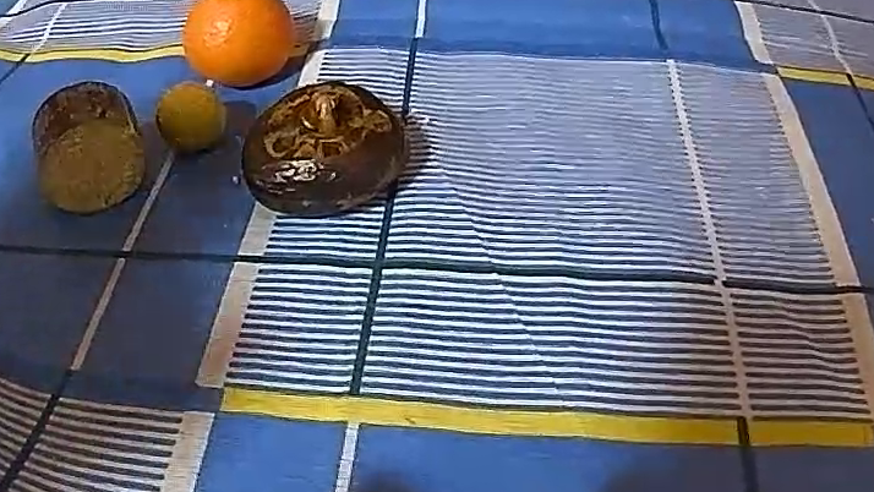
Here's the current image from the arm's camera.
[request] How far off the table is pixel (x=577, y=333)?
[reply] About 0.000 m
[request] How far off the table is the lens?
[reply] About 0.152 m
